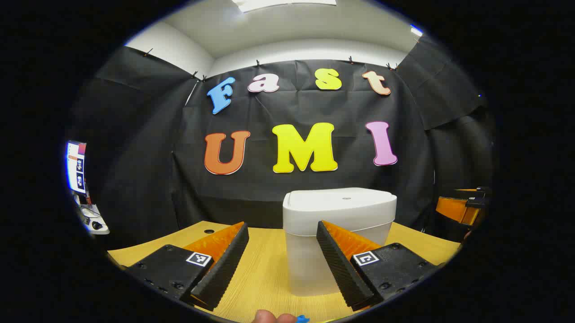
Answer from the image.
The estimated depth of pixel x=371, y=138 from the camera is 645 millimetres.
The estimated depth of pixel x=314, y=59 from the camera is 772 millimetres.
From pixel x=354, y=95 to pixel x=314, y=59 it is 470 millimetres.
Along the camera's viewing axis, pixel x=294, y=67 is 756 millimetres out.
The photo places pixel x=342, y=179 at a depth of 656 millimetres.
